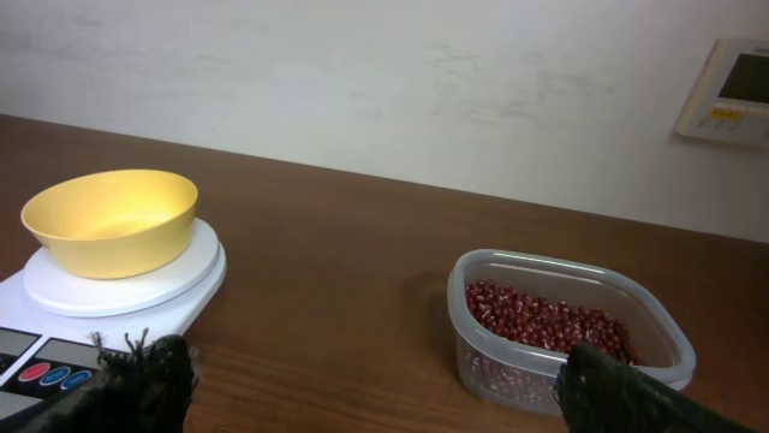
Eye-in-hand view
In this shot, the vertical image direction of the scale at (x=60, y=306) with respect to the bowl at (x=108, y=220) is down.
Looking at the scale at (x=60, y=306), you'd find the gripper off to the right in this shot.
To sit at the horizontal centre of the frame, the bowl at (x=108, y=220) should move right.
